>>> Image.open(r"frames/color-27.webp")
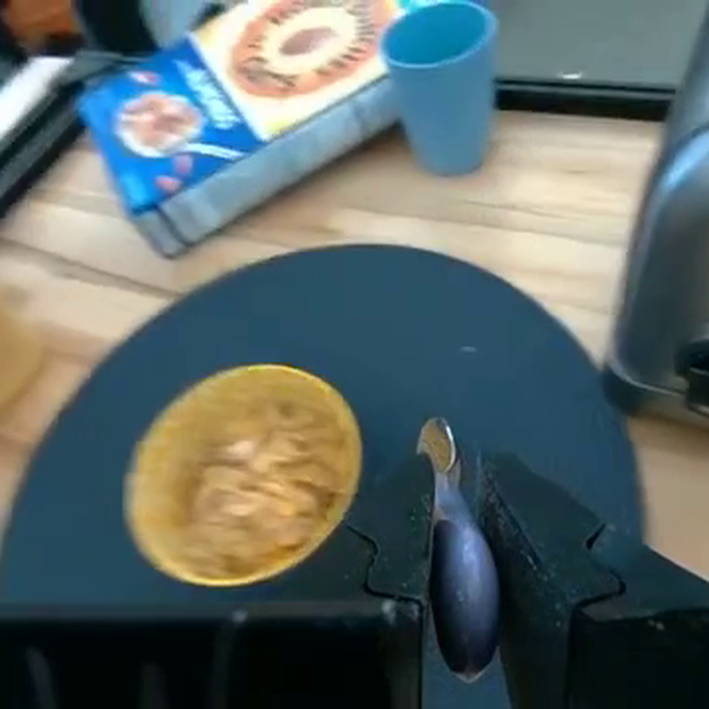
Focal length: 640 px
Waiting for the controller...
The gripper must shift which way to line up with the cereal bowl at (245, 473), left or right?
left
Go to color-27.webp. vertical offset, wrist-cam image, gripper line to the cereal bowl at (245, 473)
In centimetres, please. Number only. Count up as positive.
-11.2
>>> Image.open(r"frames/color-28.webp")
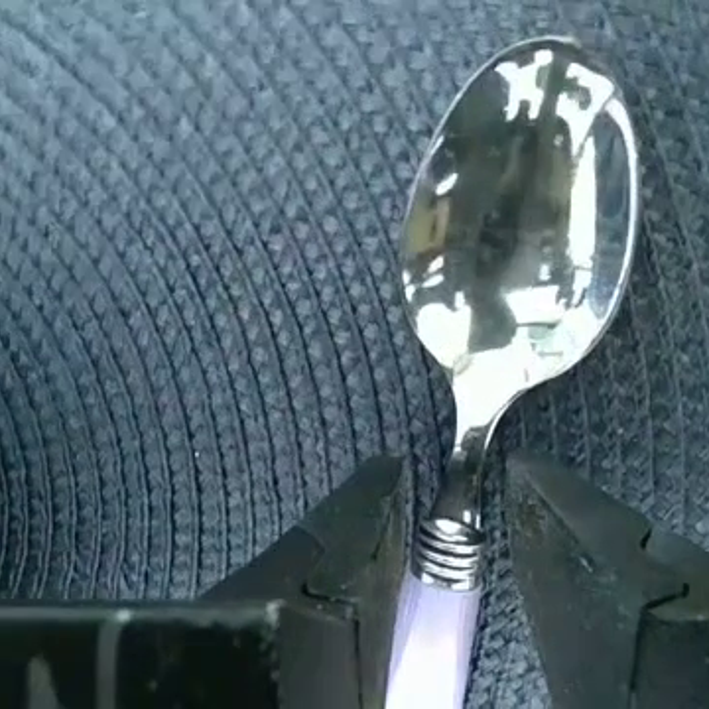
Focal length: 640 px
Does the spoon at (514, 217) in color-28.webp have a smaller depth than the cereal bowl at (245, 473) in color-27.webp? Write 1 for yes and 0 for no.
1
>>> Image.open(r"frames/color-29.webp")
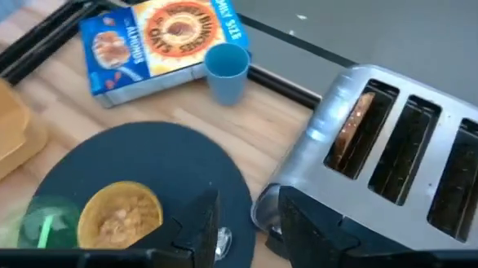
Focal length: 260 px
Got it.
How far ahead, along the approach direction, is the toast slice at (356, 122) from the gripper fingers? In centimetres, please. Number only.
18.8
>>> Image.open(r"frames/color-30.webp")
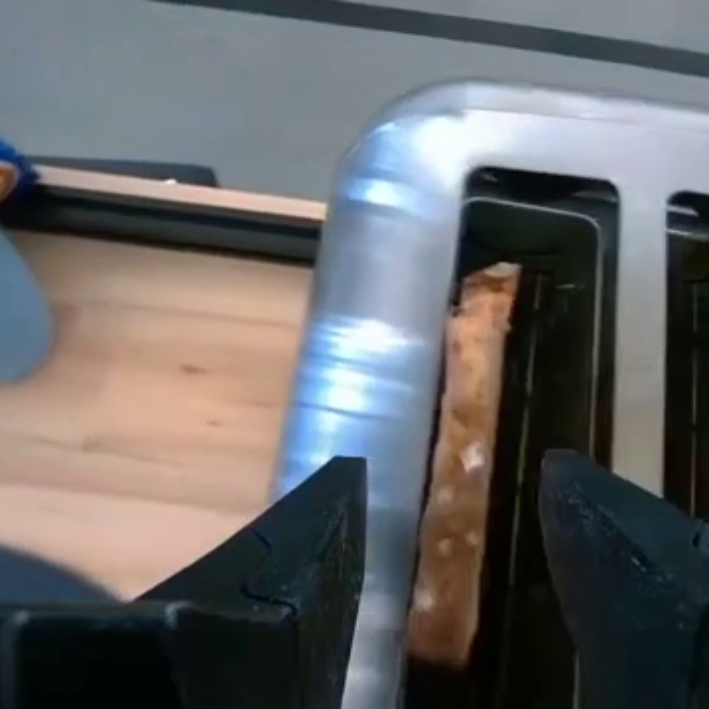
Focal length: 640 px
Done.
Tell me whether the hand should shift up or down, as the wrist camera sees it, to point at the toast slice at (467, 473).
down
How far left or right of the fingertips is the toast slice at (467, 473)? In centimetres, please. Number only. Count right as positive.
0.3
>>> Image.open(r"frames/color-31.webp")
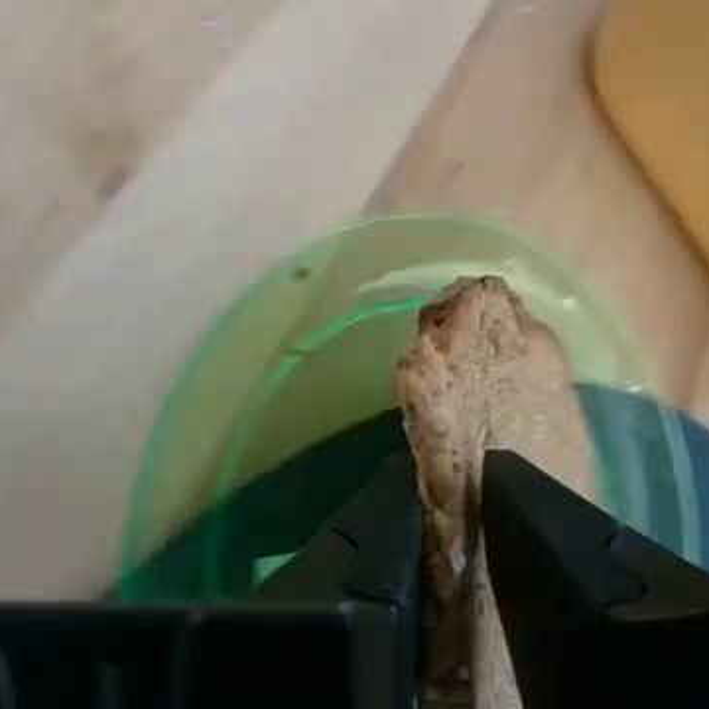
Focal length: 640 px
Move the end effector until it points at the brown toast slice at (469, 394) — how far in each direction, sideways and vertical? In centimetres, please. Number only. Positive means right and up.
0.1, 1.1
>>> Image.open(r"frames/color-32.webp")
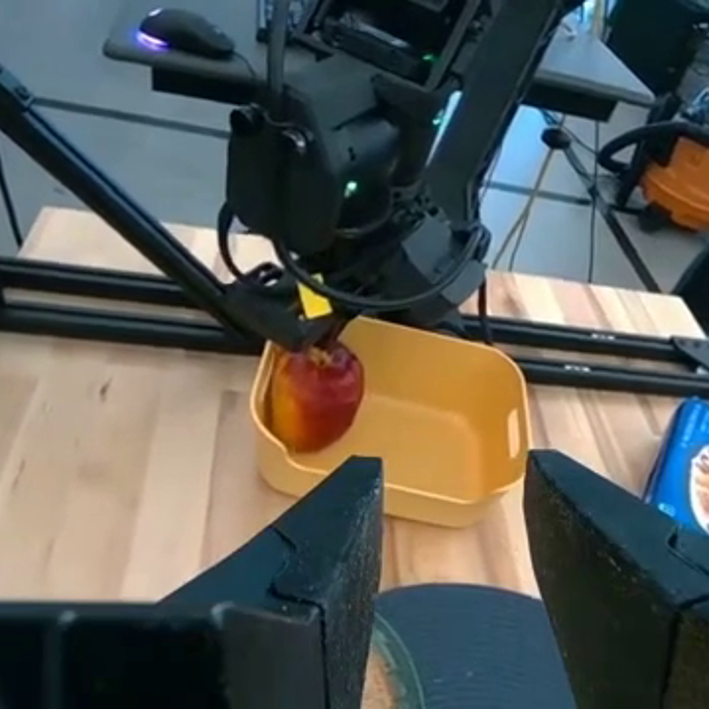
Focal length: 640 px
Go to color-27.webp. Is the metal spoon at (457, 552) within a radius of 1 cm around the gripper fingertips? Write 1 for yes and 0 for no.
0
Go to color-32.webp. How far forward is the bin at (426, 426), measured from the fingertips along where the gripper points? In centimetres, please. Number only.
40.4
